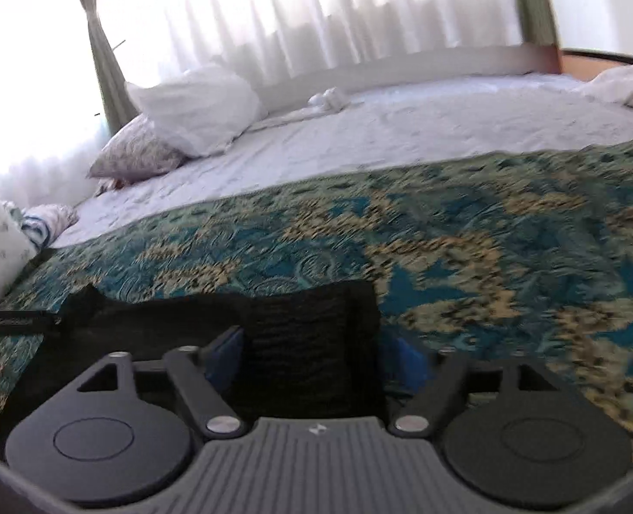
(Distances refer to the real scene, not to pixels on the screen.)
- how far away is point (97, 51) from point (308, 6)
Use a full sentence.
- The distance from point (308, 6) to point (97, 51) is 117.9 centimeters.
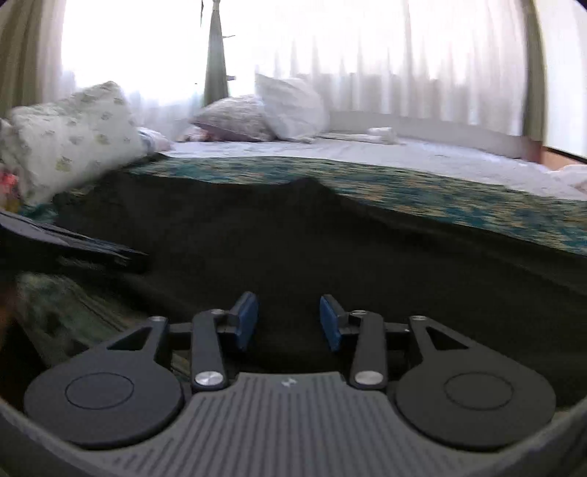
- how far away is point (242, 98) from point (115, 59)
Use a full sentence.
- The distance from point (115, 59) to point (242, 98) is 83.8 centimeters.
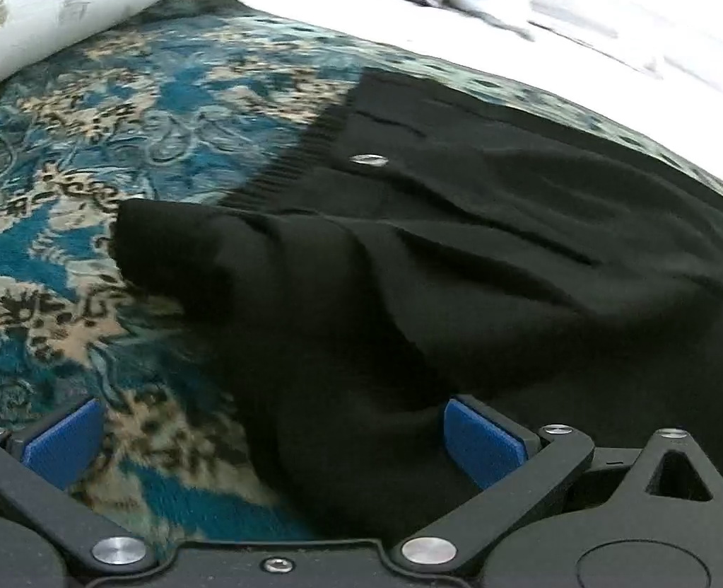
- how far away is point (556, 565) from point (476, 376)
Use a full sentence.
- The distance from point (476, 376) to point (556, 565) is 11.4 centimeters.
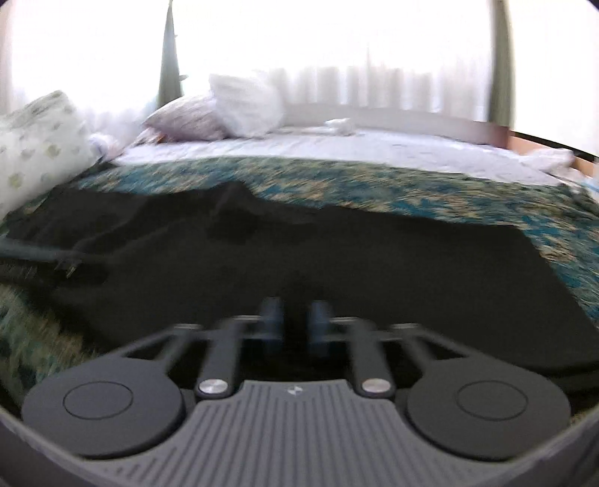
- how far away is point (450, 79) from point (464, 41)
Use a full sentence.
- The distance from point (464, 41) to point (450, 79) is 30.4 centimeters.
